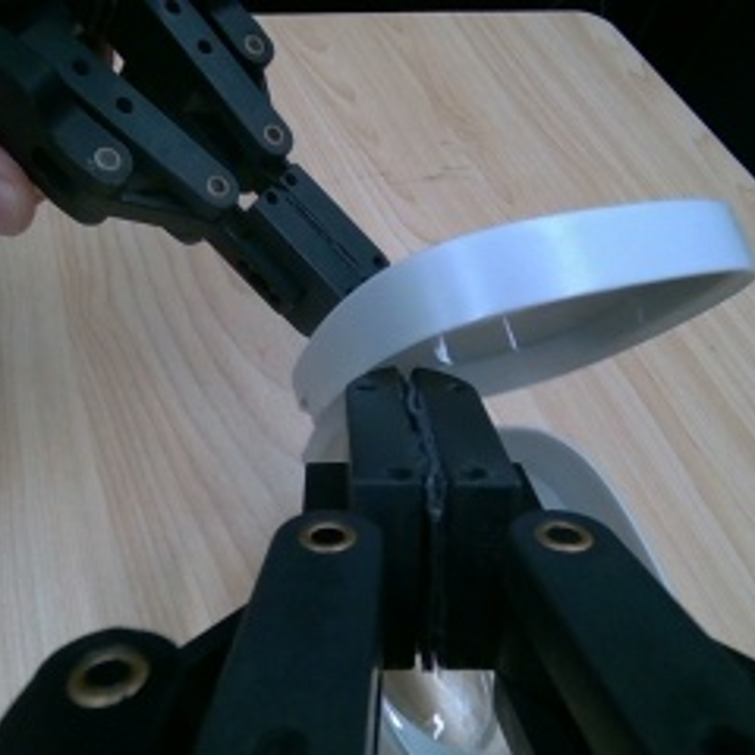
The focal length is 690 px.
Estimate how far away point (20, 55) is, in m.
0.126
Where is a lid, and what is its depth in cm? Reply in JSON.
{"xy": [533, 290], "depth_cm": 8.9}
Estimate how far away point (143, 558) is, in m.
0.236
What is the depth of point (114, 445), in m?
0.256
